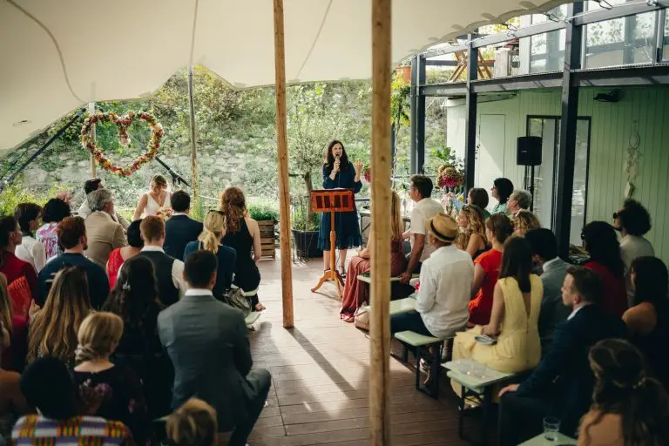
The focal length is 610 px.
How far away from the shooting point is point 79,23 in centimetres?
566

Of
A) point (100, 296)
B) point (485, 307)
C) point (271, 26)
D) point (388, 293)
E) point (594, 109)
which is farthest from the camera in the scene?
point (594, 109)

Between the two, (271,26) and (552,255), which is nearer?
(552,255)

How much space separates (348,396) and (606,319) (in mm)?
2161

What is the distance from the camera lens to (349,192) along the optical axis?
726 centimetres

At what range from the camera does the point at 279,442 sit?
408cm

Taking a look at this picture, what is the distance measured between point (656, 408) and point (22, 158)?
1749 centimetres

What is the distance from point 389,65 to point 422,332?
2.53 metres

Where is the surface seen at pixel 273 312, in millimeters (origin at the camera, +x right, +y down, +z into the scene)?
(-702, 1021, 6984)

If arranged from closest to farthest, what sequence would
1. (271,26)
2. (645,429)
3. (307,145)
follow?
(645,429) → (271,26) → (307,145)

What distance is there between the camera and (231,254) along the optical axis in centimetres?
514

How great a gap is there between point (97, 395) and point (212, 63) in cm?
594

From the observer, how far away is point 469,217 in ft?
18.4

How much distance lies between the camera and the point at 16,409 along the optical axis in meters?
3.07

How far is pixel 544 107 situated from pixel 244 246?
679cm

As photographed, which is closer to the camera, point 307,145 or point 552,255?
point 552,255

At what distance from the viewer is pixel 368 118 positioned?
2014 centimetres

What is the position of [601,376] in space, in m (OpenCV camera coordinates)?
(1.14, 0.66, 2.61)

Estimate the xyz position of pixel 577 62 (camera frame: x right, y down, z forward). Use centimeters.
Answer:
(262, -173, 657)

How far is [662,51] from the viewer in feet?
18.3

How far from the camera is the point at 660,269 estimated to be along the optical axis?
3730 mm

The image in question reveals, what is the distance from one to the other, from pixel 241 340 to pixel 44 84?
15.7 ft

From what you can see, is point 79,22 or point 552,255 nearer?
point 552,255
